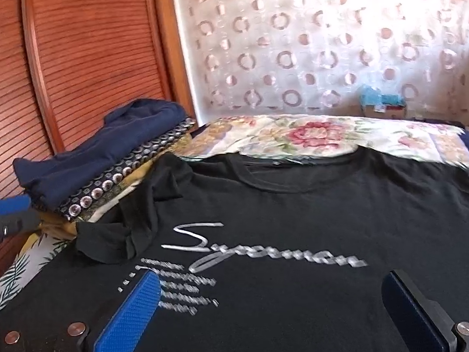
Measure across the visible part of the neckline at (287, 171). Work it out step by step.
Actual size ~ 19.6 cm
Edge pixels: (234, 174), (363, 167)
Size in pixels = sqrt((363 - 234)**2 + (174 - 167)**2) = 129 px
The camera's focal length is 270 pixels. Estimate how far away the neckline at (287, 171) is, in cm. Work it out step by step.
Distance = focal length * actual size / size in pixels = 270 * 19.6 / 129 = 41.0 cm
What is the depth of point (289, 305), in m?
0.217
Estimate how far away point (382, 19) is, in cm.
149.9
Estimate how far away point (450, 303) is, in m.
0.182
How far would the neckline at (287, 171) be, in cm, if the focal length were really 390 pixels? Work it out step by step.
Distance = focal length * actual size / size in pixels = 390 * 19.6 / 129 = 59.3 cm
